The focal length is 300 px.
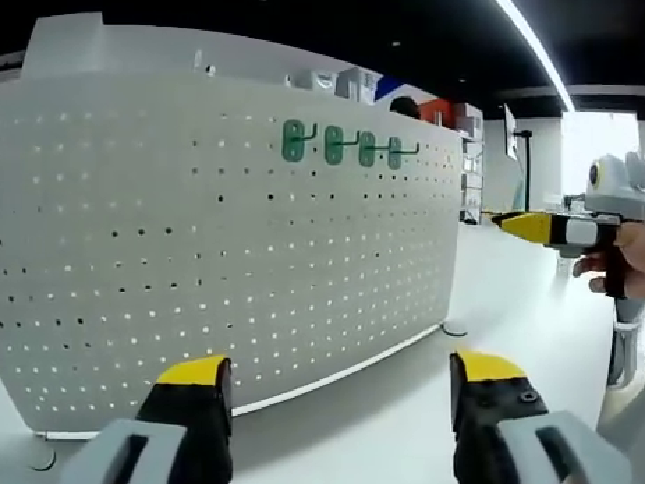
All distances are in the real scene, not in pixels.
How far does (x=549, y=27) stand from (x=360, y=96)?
2.494 m

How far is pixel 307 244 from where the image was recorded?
1.074 ft

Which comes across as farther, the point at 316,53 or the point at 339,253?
the point at 316,53

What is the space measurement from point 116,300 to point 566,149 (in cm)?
594.4

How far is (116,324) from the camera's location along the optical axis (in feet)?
0.724

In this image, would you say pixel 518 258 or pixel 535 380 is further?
pixel 518 258

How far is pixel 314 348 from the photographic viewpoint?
361 millimetres

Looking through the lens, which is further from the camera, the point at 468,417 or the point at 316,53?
the point at 316,53

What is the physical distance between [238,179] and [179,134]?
0.072 meters

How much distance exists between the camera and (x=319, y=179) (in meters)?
0.321

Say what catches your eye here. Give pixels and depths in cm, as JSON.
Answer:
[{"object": "white table", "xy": [364, 452], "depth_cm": 25.7}, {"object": "white perforated mounting plate", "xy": [167, 244], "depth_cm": 24.2}]

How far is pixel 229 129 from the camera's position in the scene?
25.2 centimetres

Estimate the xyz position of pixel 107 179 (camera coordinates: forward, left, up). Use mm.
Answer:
(199, 184, 49)

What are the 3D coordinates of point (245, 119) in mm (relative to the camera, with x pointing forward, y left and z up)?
(259, 75, 116)

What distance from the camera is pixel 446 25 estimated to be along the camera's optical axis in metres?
2.353

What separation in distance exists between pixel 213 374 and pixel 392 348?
0.419 metres

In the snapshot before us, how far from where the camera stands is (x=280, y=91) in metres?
0.273

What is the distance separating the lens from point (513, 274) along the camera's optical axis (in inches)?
32.26
